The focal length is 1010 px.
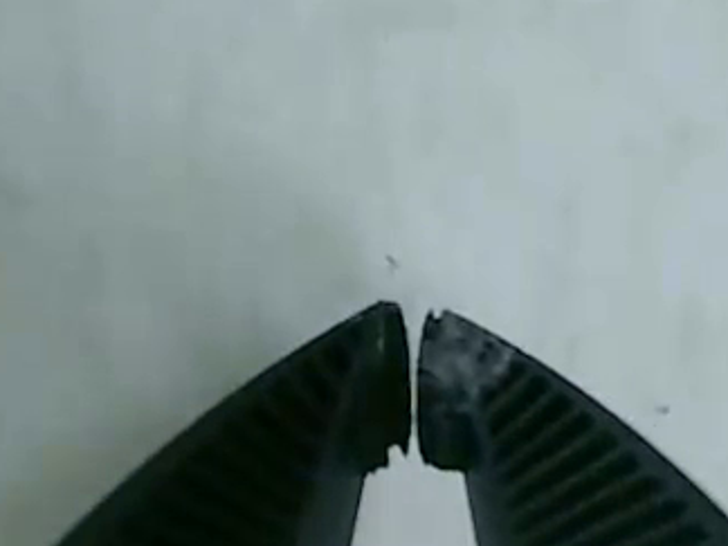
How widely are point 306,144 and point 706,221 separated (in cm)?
6.3

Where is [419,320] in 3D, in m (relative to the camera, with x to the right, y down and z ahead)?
(0.008, 0.007, 0.150)

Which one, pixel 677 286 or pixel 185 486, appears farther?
pixel 677 286

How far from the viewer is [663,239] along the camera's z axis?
6.00 inches

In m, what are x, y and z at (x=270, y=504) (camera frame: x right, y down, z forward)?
(-0.009, 0.023, 0.103)

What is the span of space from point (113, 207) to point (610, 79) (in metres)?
0.075

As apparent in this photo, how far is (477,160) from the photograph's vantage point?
0.499 feet

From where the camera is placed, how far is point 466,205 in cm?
15.2

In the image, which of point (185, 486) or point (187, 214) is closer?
point (185, 486)

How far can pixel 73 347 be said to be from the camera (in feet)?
0.479

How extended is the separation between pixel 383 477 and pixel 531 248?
0.040 meters

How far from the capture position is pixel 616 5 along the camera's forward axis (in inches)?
5.98

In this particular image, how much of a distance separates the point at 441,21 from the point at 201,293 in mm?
53

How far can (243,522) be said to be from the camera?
0.101 m

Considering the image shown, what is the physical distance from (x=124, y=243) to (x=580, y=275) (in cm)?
6.7

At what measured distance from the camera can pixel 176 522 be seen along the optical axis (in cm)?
10.2

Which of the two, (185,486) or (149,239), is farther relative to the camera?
(149,239)

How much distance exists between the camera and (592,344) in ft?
0.493

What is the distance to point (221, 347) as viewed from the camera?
148 mm

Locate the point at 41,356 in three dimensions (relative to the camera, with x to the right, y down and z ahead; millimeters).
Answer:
(-43, 11, 146)
